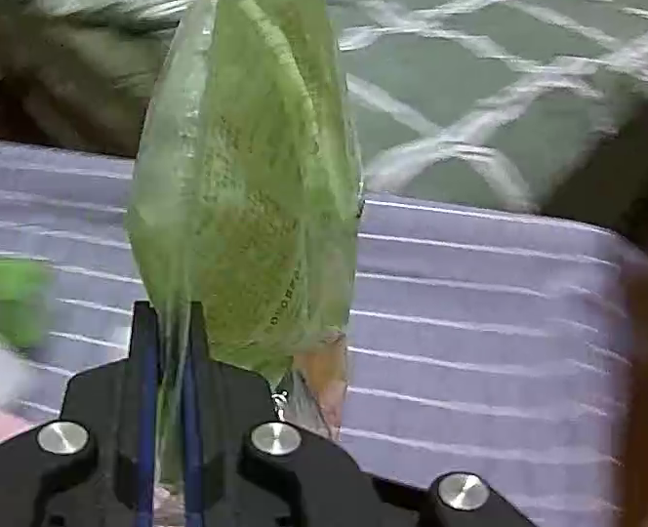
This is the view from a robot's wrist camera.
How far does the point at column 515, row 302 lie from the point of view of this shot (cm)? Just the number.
37.3
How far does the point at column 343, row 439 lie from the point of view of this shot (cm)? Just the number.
31.4
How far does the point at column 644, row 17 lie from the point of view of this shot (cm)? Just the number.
117.1
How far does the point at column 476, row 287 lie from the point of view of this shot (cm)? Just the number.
38.1
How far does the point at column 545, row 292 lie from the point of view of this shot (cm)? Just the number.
37.4
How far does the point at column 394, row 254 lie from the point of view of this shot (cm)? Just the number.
39.6
